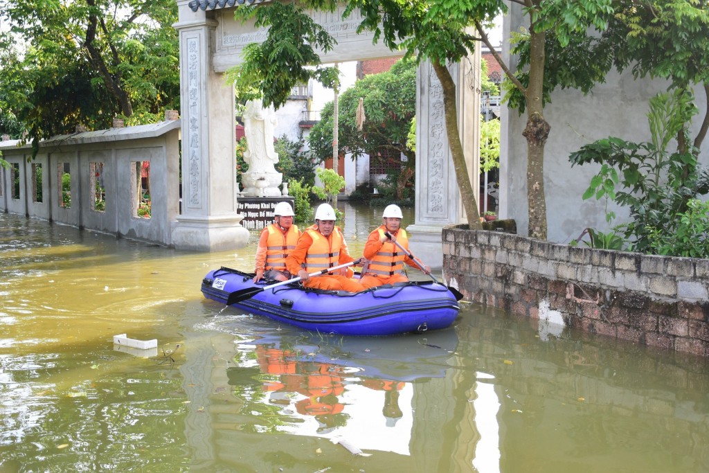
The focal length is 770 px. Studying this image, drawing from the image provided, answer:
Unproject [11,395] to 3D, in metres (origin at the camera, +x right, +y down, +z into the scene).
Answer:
(-2.78, 1.28, 6.20)

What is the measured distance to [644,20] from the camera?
9.18 metres

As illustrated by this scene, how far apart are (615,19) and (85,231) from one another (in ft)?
49.9

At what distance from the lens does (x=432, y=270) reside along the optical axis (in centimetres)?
1222

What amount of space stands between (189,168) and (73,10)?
19.7 ft

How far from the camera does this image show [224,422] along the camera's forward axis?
218 inches

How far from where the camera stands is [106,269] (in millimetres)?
13422

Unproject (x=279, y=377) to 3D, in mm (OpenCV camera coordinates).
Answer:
(-660, 1242, 6730)

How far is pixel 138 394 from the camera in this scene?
244 inches

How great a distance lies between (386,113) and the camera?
31.7 meters

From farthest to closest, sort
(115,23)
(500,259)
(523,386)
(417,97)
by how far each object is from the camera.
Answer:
(115,23) > (417,97) > (500,259) > (523,386)

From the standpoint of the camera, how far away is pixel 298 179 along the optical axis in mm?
35156

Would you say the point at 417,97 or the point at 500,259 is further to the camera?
the point at 417,97

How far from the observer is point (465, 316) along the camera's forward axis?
9.20m

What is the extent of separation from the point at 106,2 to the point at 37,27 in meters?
1.82

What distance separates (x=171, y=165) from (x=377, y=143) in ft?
57.5

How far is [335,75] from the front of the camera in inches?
480

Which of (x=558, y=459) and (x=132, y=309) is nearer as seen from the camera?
(x=558, y=459)

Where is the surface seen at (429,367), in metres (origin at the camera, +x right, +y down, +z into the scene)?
(0.70, 1.21, 7.09)

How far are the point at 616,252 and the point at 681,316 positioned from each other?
0.91m

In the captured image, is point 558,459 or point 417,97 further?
point 417,97

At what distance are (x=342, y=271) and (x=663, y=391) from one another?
4.26 meters

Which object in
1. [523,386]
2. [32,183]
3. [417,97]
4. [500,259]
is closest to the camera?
[523,386]
